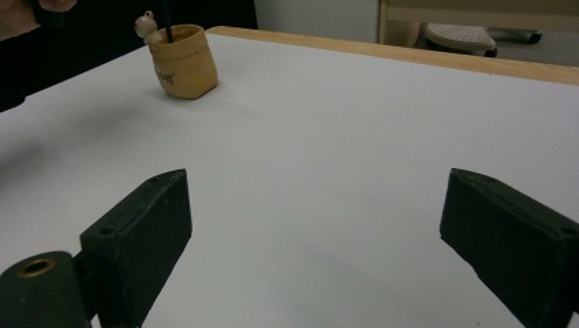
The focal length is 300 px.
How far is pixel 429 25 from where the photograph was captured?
173.2 cm

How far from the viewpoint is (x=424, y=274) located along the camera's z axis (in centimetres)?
18.1

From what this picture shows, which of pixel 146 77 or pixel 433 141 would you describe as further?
pixel 146 77

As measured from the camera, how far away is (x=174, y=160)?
0.301 m

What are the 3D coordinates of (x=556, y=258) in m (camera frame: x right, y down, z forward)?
(0.055, 0.019, 0.060)

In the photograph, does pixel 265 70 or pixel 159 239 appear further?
pixel 265 70

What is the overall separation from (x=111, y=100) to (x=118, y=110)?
0.139 feet

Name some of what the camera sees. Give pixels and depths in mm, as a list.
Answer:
- pot [183,62]: 364 mm

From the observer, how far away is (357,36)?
1475mm

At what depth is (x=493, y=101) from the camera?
30.6 centimetres

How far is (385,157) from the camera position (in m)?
0.264

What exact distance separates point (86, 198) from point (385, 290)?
268 mm

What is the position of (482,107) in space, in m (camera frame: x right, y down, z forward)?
(0.199, -0.059, 0.301)

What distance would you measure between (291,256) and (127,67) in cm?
49.0

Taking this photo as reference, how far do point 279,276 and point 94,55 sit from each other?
1.032 metres

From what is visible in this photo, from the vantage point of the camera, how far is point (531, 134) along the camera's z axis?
26.2 cm

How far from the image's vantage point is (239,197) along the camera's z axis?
0.820ft

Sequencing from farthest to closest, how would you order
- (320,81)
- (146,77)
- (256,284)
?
(146,77) > (320,81) > (256,284)
